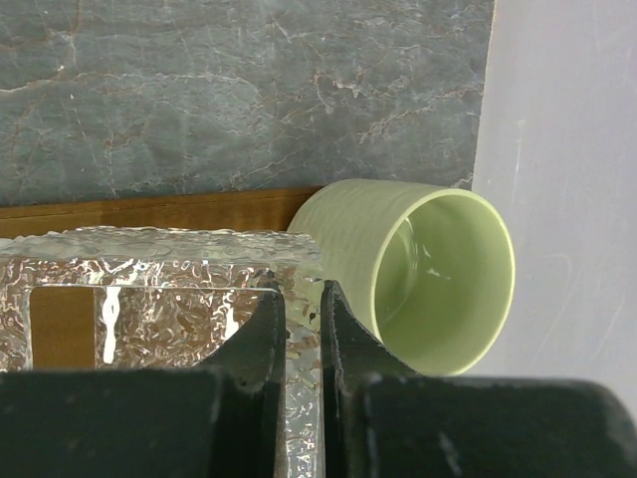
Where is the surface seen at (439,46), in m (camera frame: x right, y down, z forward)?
(0.093, -0.149, 0.333)

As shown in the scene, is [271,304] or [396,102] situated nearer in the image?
[271,304]

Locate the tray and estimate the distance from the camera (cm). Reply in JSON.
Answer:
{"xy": [90, 213], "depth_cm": 20.3}

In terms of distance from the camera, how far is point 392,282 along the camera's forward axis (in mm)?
288

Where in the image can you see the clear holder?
(149, 263)

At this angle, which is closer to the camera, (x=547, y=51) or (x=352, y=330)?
(x=352, y=330)

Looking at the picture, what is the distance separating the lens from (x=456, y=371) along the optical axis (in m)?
0.21

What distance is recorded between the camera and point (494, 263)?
226 mm

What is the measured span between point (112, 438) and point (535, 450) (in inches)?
1.19

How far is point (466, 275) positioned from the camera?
242 mm

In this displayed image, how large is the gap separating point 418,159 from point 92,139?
0.22 metres

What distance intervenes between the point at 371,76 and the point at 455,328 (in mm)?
182

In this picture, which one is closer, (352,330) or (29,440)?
(29,440)

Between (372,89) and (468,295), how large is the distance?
159 millimetres

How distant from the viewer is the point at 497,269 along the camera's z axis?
0.23 meters

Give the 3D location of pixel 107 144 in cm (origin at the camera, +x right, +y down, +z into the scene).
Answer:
(-11.3, -5.0, 22.8)

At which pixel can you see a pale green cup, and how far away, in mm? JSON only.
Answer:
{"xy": [433, 274], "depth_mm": 267}

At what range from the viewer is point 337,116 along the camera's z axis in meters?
0.29

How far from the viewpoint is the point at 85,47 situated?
0.22m

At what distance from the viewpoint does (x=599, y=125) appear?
32.6cm
